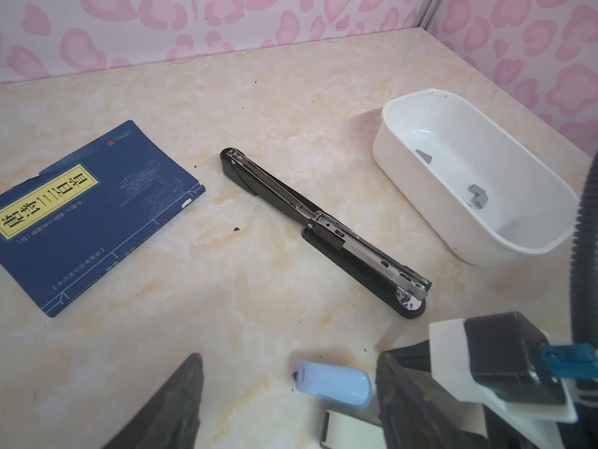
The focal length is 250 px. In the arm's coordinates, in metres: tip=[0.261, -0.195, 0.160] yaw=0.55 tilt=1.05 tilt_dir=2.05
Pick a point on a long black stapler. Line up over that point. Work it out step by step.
Long black stapler: at (322, 229)
Where the gripper would land: (261, 387)
Error right in the image ≈ 0.059 m
Error up in the image ≈ 0.140 m
Image right, in the arm's axes = (cos(yaw), sin(yaw)) = (cos(0.55), sin(0.55)) = (0.853, 0.523)
Image up, in the arm's axes = (-sin(yaw), cos(yaw)) = (-0.523, 0.853)
Move = error right × image right + error up × image up = 0.059 × (0.853, 0.523) + 0.140 × (-0.523, 0.853) = (-0.023, 0.150) m
Target = tip + move = (0.261, -0.195) + (-0.023, 0.150) = (0.238, -0.045) m
Length of the move = √((-0.023)² + 0.150²) = 0.152 m
Lined up before moving (within 0.02 m)? 0.152 ≥ 0.02, so no
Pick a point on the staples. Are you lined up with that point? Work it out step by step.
Staples: at (477, 196)
Where the gripper would land: (261, 387)
Error right in the image ≈ 0.298 m
Error up in the image ≈ 0.218 m
Image right, in the arm's axes = (cos(yaw), sin(yaw)) = (cos(0.55), sin(0.55)) = (0.853, 0.523)
Image up, in the arm's axes = (-sin(yaw), cos(yaw)) = (-0.523, 0.853)
Move = error right × image right + error up × image up = 0.298 × (0.853, 0.523) + 0.218 × (-0.523, 0.853) = (0.140, 0.342) m
Target = tip + move = (0.261, -0.195) + (0.140, 0.342) = (0.401, 0.147) m
Length of the move = √(0.140² + 0.342²) = 0.370 m
Lined up (within 0.02 m)? 0.370 ≥ 0.02, so no
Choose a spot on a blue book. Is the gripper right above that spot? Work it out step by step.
Blue book: at (81, 217)
Where the gripper would land: (261, 387)
Error right in the image ≈ -0.197 m
Error up in the image ≈ 0.142 m
Image right, in the arm's axes = (cos(yaw), sin(yaw)) = (cos(0.55), sin(0.55)) = (0.853, 0.523)
Image up, in the arm's axes = (-sin(yaw), cos(yaw)) = (-0.523, 0.853)
Move = error right × image right + error up × image up = -0.197 × (0.853, 0.523) + 0.142 × (-0.523, 0.853) = (-0.242, 0.018) m
Target = tip + move = (0.261, -0.195) + (-0.242, 0.018) = (0.019, -0.177) m
Length of the move = √((-0.242)² + 0.018²) = 0.243 m
Lined up (within 0.02 m)? 0.243 ≥ 0.02, so no
